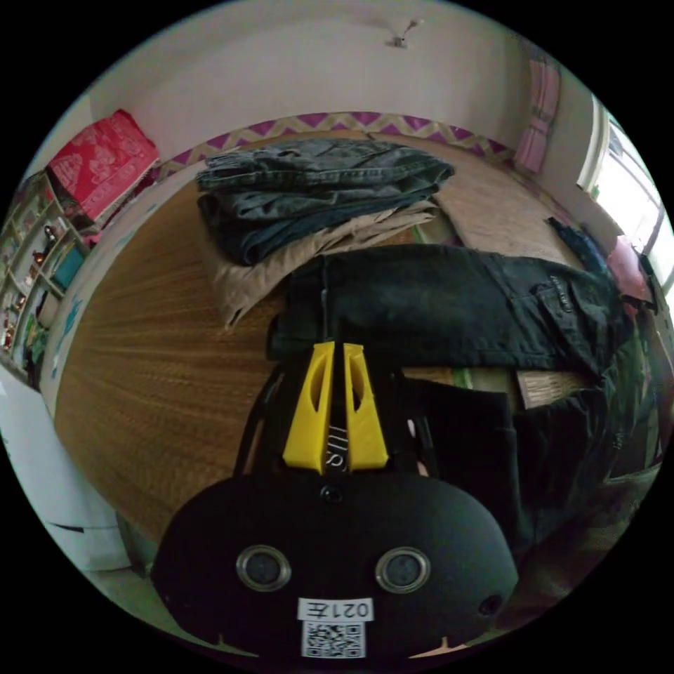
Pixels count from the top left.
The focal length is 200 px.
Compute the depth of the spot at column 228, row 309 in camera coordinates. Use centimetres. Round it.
21 cm.
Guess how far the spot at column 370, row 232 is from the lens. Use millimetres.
289 mm.
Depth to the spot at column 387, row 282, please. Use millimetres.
246 mm.
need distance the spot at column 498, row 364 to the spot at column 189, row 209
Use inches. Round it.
36 in.
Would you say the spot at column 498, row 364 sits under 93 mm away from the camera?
No.
